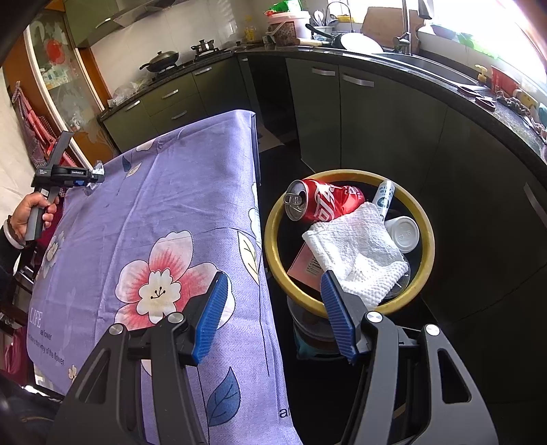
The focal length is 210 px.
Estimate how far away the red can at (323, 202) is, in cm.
27.1
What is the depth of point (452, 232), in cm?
41.8
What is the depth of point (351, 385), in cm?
58.3
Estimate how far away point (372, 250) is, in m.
0.217
